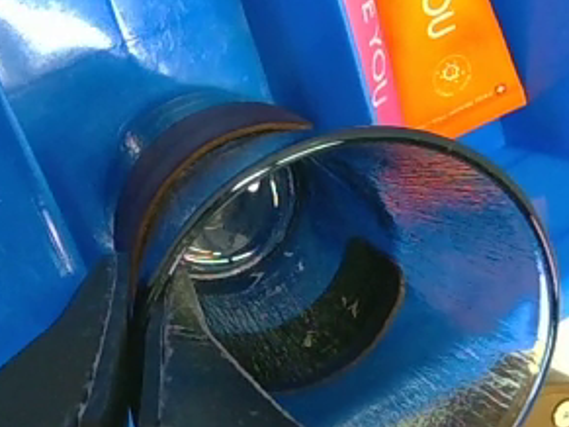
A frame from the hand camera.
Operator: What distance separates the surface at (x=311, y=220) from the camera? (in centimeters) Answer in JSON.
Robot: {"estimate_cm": 20.2}
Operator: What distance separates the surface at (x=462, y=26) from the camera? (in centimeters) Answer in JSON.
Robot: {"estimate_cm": 25.0}
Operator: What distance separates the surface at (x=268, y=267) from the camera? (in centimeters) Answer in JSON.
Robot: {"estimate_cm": 20.6}
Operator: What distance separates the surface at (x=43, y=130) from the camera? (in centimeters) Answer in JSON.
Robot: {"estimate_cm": 21.3}
